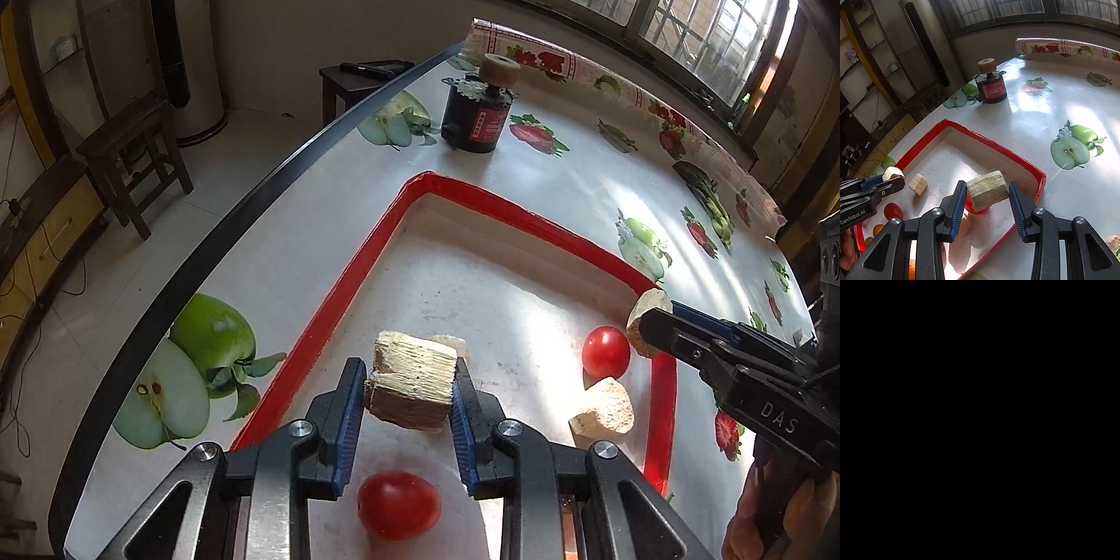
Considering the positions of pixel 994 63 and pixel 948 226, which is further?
pixel 994 63

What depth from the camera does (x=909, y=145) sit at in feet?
0.893

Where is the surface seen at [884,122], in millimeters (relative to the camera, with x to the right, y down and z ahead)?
(-1329, -261, 1614)

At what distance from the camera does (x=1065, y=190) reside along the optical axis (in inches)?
5.46

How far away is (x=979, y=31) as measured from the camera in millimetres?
1269

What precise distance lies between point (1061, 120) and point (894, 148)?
33.3cm

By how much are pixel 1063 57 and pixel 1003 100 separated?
0.897ft

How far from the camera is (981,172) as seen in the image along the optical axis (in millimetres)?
192

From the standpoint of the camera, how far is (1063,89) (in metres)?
0.262

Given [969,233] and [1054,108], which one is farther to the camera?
[1054,108]

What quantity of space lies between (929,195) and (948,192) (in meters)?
0.034

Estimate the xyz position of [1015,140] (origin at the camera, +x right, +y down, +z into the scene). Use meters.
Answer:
(0.054, 0.000, 0.215)

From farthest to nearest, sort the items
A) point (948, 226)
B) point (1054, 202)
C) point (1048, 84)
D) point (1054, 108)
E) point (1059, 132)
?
point (1048, 84) → point (1054, 108) → point (1059, 132) → point (1054, 202) → point (948, 226)

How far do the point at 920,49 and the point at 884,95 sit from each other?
78.0 cm

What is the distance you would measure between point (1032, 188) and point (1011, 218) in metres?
0.044

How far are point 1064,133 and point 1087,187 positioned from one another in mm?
91

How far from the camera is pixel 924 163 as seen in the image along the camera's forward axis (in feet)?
0.787

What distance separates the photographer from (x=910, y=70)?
1570 mm

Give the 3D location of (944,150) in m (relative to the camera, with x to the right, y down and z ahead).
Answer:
(-0.062, 0.018, 0.244)

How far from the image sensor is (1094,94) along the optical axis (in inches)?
8.79

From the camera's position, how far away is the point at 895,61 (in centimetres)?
139.8

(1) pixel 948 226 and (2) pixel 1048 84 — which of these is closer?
(1) pixel 948 226

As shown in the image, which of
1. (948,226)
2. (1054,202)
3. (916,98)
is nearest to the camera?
(948,226)
